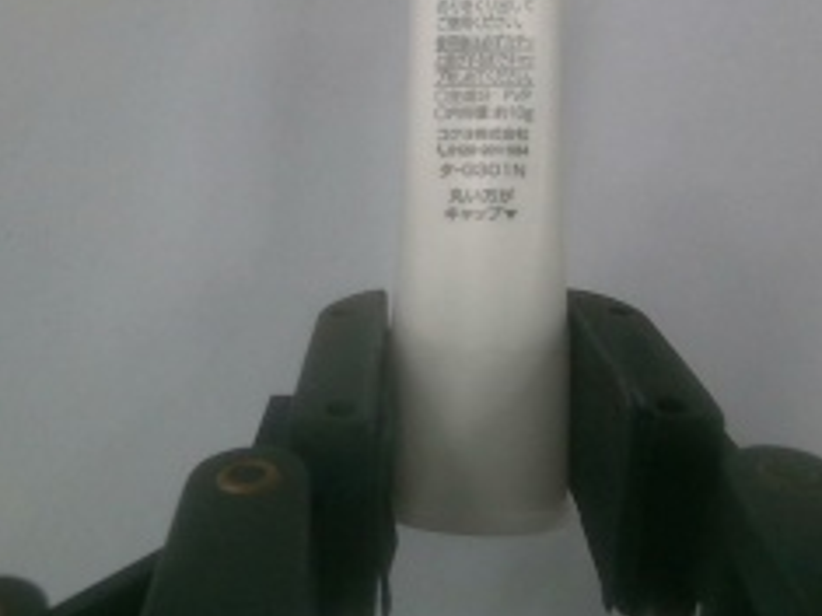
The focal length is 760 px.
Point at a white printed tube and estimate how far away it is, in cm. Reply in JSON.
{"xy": [480, 288], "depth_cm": 9.2}
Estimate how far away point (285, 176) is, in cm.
14.4
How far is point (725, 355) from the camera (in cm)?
14.0
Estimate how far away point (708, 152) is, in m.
0.146
